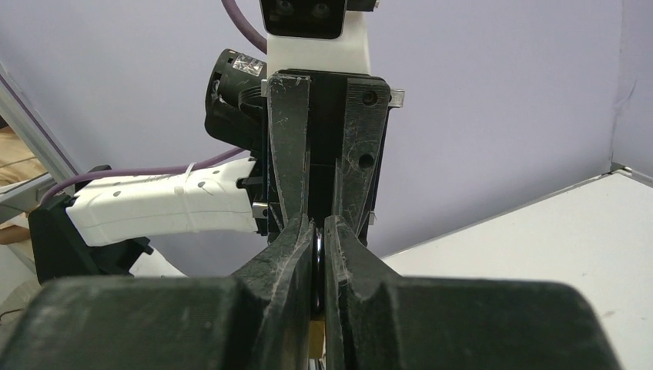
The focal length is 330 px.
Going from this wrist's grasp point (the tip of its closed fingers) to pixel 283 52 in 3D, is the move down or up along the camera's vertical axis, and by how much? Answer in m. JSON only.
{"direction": "up", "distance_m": 0.084}

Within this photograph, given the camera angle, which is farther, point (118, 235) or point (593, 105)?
point (593, 105)

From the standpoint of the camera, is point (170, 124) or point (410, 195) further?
point (410, 195)

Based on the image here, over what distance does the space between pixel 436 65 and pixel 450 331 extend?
641 mm

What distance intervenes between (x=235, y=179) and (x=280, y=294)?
228 mm

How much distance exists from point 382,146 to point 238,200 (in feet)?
0.52

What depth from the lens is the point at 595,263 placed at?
516mm

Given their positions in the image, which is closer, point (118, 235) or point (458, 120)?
point (118, 235)

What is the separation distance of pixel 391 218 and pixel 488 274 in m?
0.23

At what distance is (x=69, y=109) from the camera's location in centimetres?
54.2

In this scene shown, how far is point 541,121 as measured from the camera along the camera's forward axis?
680mm

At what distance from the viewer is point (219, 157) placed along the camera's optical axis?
0.32 metres

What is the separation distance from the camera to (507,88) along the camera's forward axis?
0.64 meters

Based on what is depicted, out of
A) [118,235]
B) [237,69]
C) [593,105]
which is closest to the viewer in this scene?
[237,69]

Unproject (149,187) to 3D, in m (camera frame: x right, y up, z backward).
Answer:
(-0.159, -0.004, -0.302)

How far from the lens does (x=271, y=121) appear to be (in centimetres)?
16.0

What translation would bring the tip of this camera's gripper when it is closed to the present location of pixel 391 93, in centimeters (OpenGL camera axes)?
(4.0, 6.8, -3.5)

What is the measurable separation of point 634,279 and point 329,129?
56.9cm

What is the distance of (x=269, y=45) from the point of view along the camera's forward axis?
0.556ft

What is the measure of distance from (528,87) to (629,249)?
327 mm

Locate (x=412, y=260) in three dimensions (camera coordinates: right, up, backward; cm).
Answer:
(17.5, -15.3, -65.6)

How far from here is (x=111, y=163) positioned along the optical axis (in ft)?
1.94

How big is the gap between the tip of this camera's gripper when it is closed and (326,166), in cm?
3.2

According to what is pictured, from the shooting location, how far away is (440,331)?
3.1cm

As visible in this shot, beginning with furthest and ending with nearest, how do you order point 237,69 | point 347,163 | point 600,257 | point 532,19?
point 532,19
point 600,257
point 237,69
point 347,163

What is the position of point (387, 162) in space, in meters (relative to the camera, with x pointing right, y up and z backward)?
(0.129, 0.043, -0.670)

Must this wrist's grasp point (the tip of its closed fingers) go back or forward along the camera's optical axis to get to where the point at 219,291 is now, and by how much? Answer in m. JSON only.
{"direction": "back", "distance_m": 0.115}
